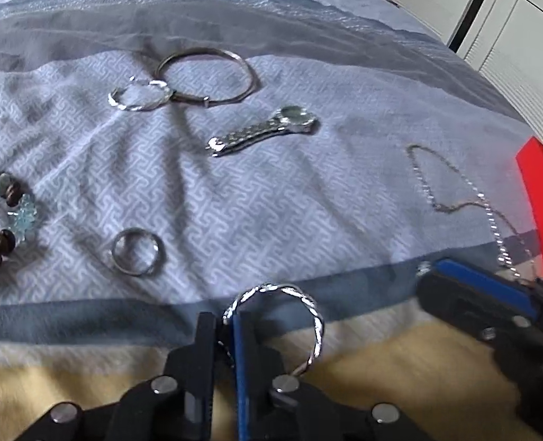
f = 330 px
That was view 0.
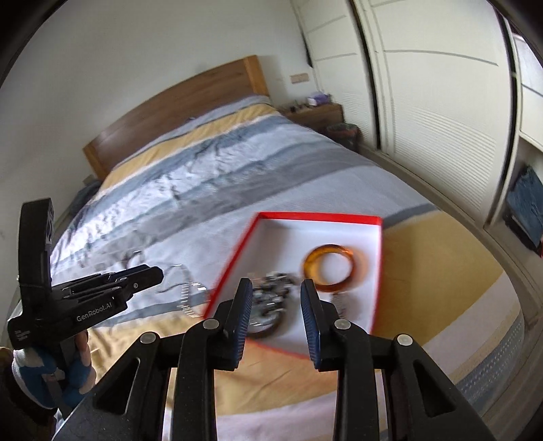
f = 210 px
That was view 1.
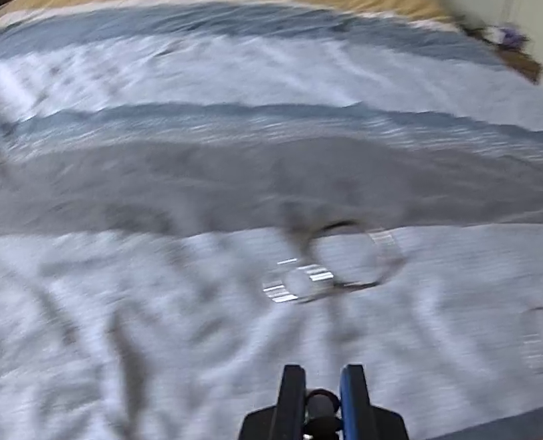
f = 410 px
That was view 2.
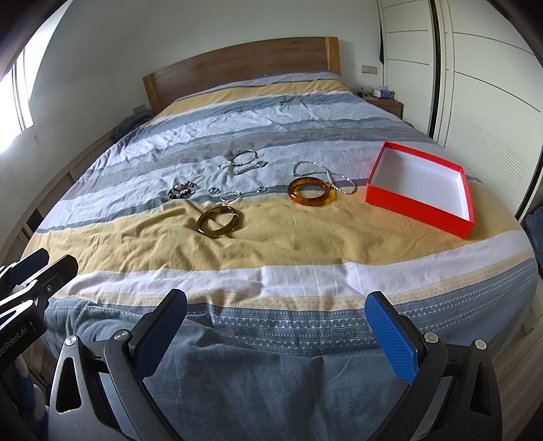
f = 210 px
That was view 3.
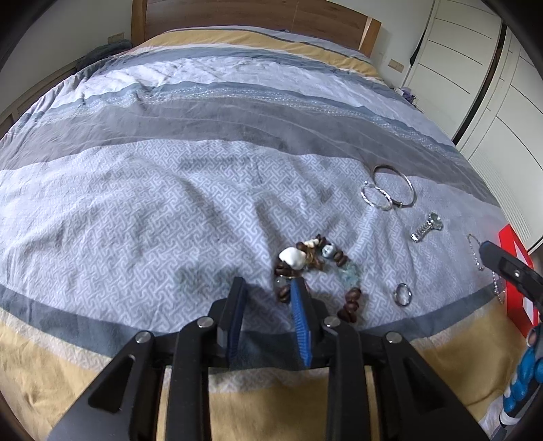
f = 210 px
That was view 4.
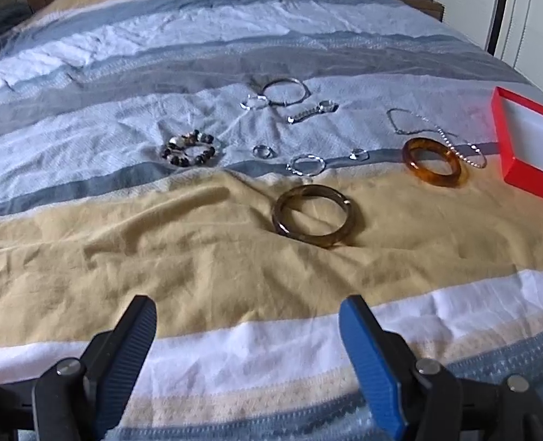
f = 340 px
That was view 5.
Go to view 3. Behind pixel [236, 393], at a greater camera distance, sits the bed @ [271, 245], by 0.143 meters.
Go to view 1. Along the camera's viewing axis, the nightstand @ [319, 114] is 1.453 meters out.
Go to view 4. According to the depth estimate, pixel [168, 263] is 0.119 meters from the camera.
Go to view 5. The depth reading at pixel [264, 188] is 0.333 meters.
